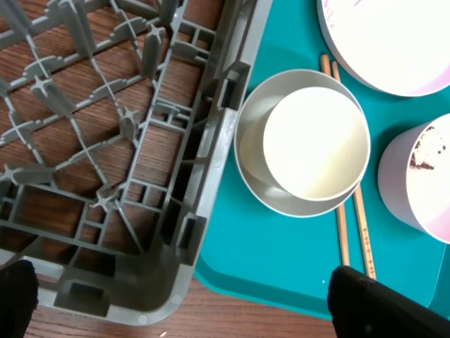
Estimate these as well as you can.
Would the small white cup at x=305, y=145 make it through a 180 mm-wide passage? Yes.
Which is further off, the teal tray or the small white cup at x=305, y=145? The farther one is the teal tray.
